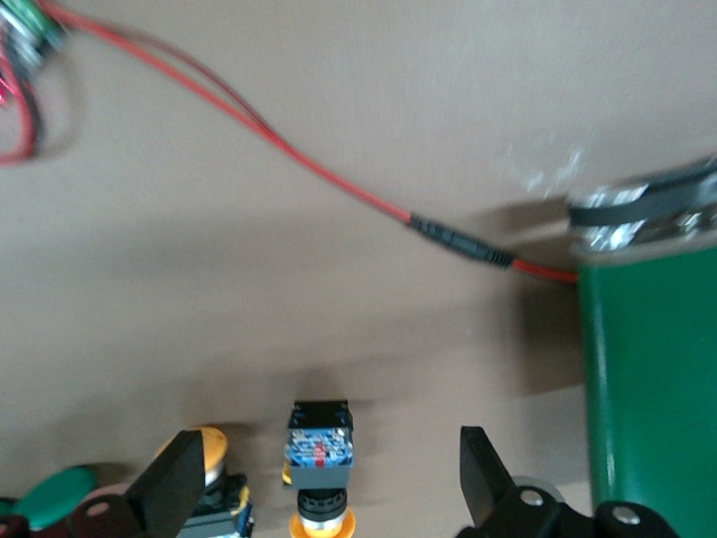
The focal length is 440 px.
alignment move for the green button @ (53, 499)?

Move 161 mm left and 69 mm down.

What advance is still needed to bring the fingertips level with the green button @ (53, 499)?

That'd be 69 mm.

